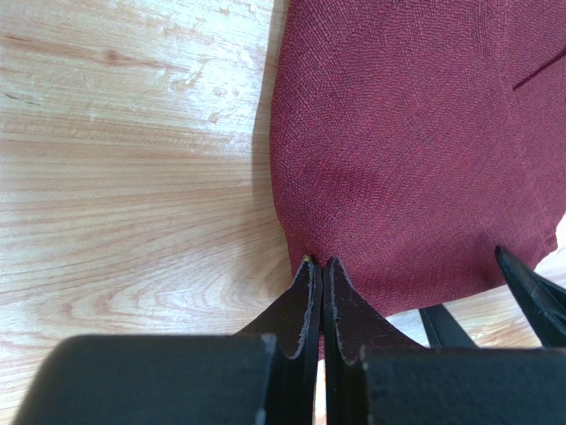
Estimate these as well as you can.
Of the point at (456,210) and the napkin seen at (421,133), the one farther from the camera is the point at (456,210).
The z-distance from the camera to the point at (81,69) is 10.1 cm.
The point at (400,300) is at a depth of 20.8 cm.
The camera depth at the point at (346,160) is 15.1 cm.
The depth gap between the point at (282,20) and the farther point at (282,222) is 3.6 cm.
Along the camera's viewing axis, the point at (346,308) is 9.0 cm out.
